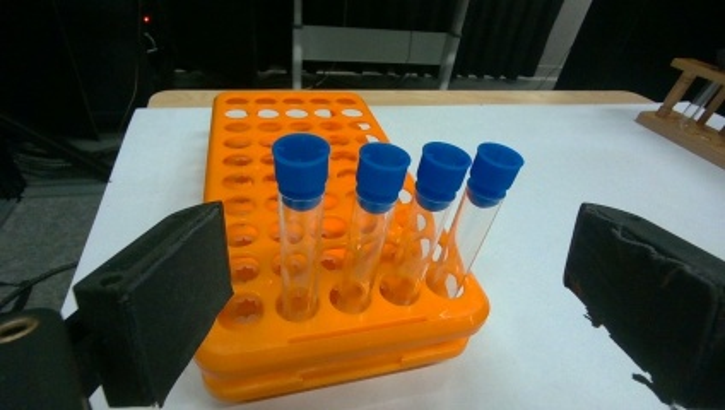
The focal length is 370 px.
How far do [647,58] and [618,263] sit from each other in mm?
1465

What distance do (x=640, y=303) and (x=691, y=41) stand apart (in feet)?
4.637

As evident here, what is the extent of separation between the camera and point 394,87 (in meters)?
2.134

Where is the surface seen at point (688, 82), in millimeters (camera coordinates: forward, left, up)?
(460, -406, 154)

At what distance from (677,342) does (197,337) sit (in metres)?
0.088

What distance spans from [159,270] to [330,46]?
1799mm

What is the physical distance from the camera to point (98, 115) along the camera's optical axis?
123.1cm

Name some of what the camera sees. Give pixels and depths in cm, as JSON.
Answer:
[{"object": "orange rack", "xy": [342, 333], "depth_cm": 14.7}]

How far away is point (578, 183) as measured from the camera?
35.7 cm

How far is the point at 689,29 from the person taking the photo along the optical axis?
1056mm

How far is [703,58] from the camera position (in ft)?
3.414

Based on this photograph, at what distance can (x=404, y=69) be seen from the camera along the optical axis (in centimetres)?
228.0

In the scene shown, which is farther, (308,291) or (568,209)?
(568,209)

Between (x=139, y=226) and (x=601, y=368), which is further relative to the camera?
(x=139, y=226)

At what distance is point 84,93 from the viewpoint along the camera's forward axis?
1173 millimetres

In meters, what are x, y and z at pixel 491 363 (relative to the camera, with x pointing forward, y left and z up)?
(0.197, -0.068, -0.084)

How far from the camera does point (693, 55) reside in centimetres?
106.2

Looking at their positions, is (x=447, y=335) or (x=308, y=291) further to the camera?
(x=447, y=335)
